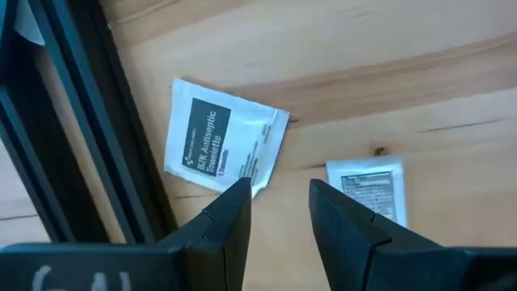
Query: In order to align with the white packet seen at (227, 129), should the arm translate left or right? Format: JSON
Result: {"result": "left"}
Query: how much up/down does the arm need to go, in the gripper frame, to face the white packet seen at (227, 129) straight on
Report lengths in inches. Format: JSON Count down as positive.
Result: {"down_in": -0.8}
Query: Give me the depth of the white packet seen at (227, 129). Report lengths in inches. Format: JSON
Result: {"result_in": 4.9}
